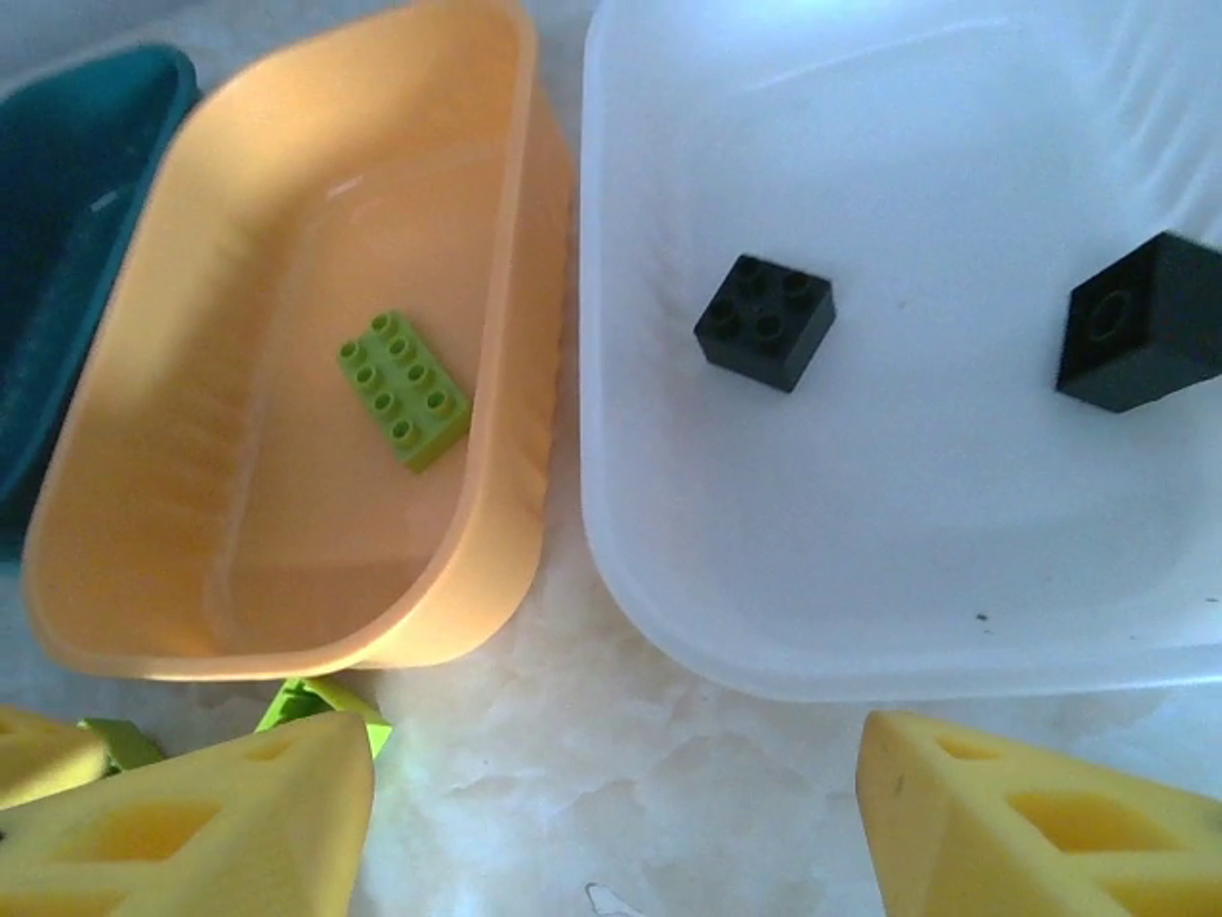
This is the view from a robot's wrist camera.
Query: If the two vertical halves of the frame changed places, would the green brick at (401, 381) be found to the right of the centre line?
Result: yes
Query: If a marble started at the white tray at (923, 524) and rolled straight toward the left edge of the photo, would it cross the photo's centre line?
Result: yes
